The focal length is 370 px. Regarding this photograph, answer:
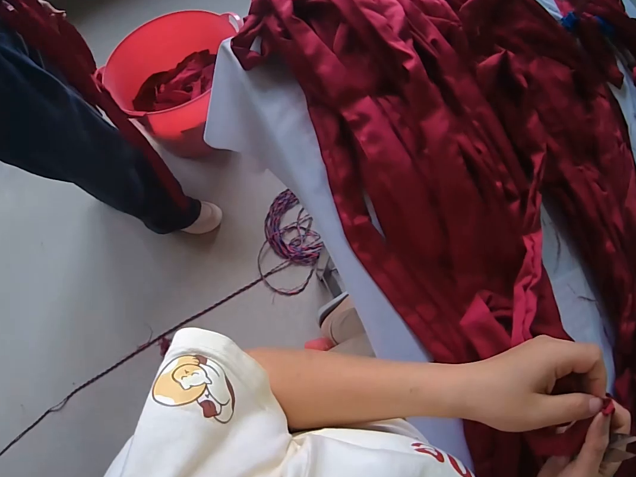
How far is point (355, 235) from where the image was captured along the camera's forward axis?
1.232ft

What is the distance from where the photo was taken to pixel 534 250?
13.42 inches

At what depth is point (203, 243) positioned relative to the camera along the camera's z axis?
3.783ft

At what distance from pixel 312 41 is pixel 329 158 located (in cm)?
14.2

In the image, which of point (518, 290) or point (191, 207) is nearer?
point (518, 290)

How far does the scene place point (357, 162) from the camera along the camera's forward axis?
387mm

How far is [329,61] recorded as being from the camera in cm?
37.3

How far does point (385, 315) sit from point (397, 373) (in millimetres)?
113

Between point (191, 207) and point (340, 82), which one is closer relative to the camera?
point (340, 82)

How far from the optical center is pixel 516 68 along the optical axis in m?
0.377

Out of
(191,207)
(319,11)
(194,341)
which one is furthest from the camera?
(191,207)

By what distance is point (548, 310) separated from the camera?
1.174ft

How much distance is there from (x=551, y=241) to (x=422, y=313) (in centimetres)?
21.0

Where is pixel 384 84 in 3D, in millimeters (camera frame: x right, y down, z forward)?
(75, -167, 368)

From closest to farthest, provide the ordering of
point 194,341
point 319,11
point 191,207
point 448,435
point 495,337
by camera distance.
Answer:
point 194,341
point 495,337
point 448,435
point 319,11
point 191,207

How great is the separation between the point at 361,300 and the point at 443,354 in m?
0.106

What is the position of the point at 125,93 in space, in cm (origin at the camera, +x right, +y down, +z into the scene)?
(-62.8, -50.5, 103.5)

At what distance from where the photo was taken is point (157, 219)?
1.026m

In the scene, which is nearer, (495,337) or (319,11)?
(495,337)

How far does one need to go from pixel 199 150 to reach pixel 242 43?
801mm

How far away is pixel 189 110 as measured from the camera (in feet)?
3.908

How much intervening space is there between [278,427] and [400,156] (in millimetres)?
264

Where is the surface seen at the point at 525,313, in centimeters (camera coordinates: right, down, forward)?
(20.0, 6.6, 30.2)
